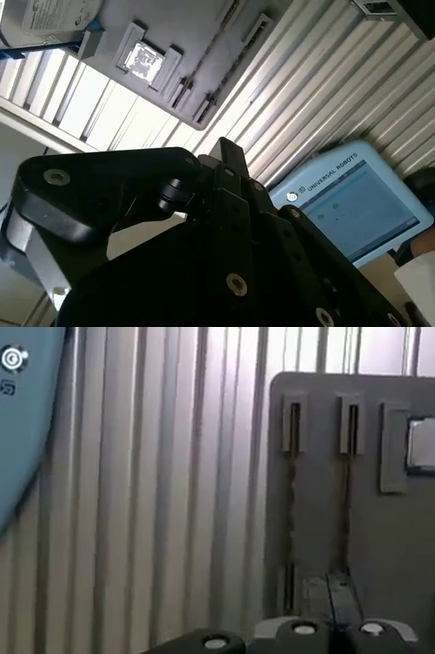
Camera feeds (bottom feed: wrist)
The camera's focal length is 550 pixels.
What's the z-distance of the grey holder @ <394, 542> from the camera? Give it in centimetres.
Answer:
36.1
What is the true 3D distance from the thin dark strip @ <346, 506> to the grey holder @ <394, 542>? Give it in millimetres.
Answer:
42
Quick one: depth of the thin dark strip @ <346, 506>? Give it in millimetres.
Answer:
356
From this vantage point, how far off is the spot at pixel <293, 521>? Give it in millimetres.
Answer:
365
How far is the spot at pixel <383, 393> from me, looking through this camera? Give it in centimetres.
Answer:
34.5
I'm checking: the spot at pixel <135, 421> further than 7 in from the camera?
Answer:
Yes.
